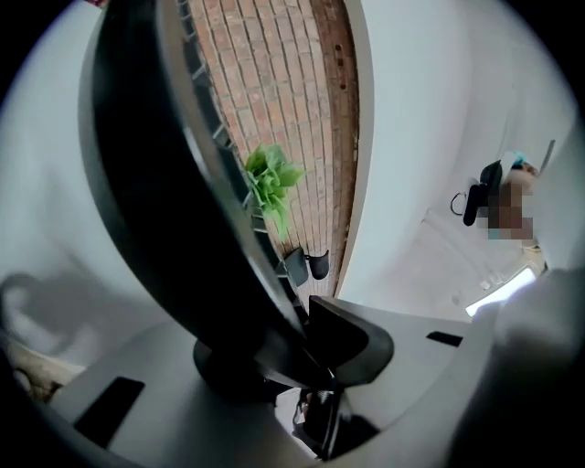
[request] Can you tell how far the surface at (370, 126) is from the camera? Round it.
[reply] 47 centimetres or so.
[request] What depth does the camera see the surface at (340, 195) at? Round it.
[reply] It's about 84 centimetres away.
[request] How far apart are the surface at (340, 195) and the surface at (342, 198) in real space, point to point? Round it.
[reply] About 4 centimetres, straight-line.
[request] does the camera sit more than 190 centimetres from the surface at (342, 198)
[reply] No
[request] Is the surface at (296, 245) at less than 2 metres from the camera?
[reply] Yes
